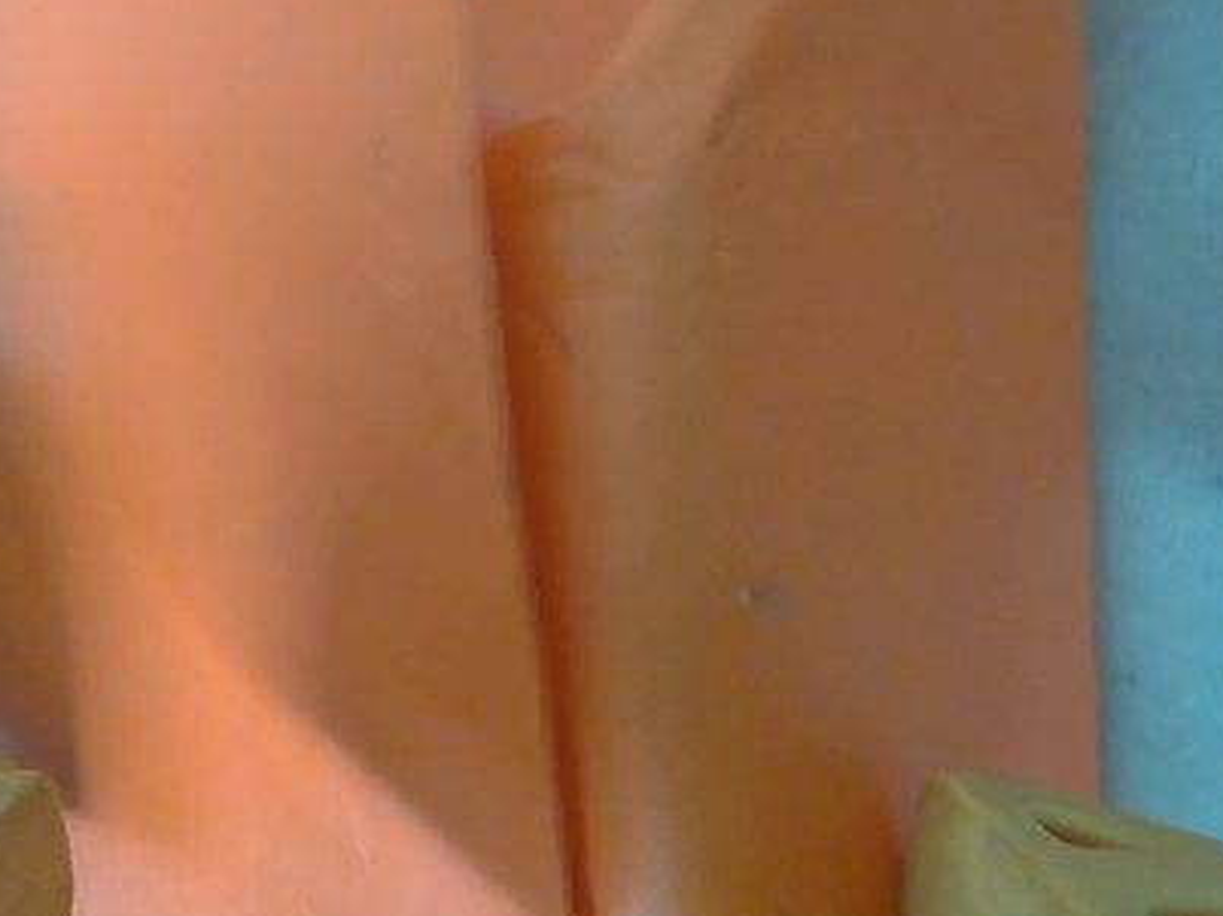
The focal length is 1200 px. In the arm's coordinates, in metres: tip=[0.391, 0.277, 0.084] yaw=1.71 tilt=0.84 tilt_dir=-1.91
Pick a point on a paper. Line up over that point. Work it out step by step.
Paper: pixel (518, 524)
Spot straight below the gripper: (488, 826)
Gap right in the picture ≈ 0.003 m
Gap up in the picture ≈ 0.025 m
Picture right, in the arm's axes = (cos(yaw), sin(yaw)) = (cos(1.71), sin(1.71)) = (-0.139, 0.990)
Picture up, in the arm's axes = (-sin(yaw), cos(yaw)) = (-0.990, -0.139)
Move = gap right × picture right + gap up × picture up = 0.003 × (-0.139, 0.990) + 0.025 × (-0.990, -0.139) = (-0.025, -0.001) m
Goal = tip + move = (0.391, 0.277) + (-0.025, -0.001) = (0.366, 0.276) m
Length of the move = √((-0.025)² + (-0.001)²) = 0.025 m
Already lined up (within 0.02 m)? 0.025 ≥ 0.02, so no
